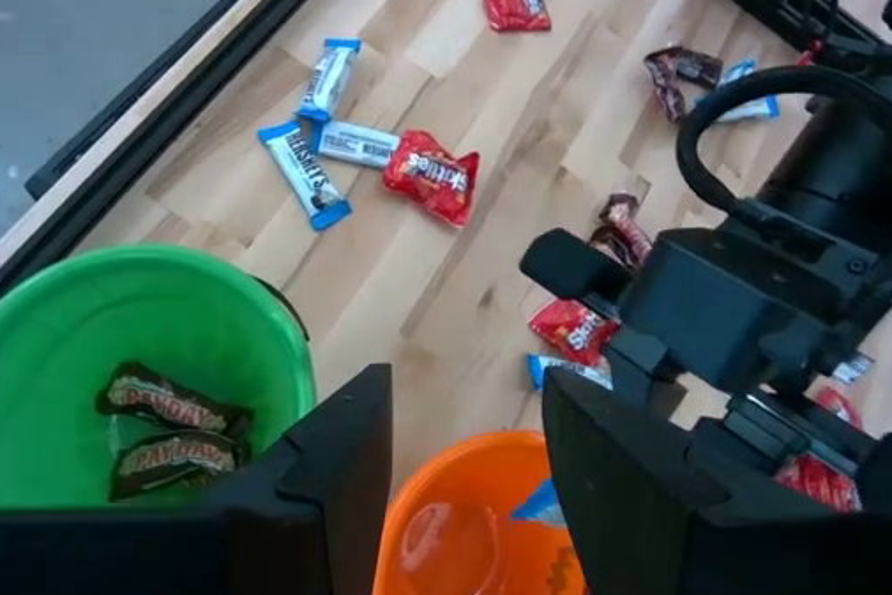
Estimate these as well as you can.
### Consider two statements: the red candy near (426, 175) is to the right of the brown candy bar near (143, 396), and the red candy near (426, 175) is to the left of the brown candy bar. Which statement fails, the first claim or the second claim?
The second claim

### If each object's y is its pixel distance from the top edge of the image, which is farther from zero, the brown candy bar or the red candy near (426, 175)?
The brown candy bar

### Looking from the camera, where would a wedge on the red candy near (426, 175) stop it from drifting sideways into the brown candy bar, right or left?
Left

